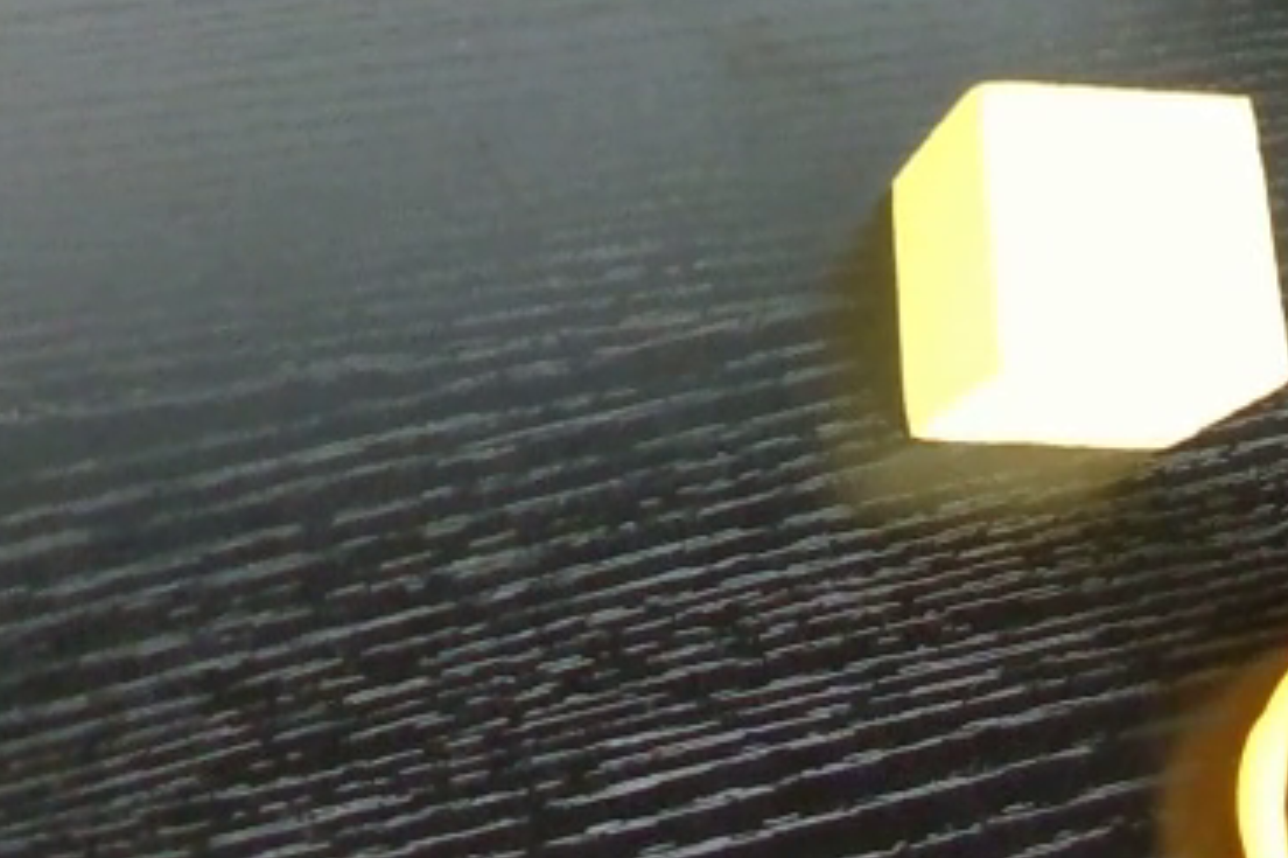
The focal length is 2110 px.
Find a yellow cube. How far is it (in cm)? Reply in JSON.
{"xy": [1086, 243], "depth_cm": 25.5}
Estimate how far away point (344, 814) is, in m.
0.247
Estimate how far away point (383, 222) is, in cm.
27.8
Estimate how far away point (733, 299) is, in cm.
28.3
